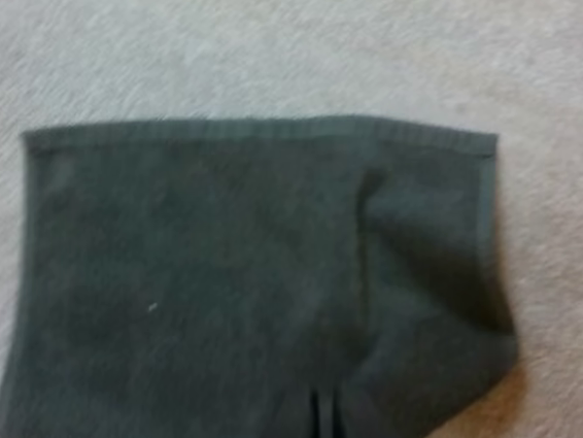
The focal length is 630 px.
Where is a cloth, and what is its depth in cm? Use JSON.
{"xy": [210, 283], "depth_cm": 30.5}
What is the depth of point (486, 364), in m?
0.292
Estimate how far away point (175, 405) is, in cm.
30.0
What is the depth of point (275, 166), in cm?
31.7
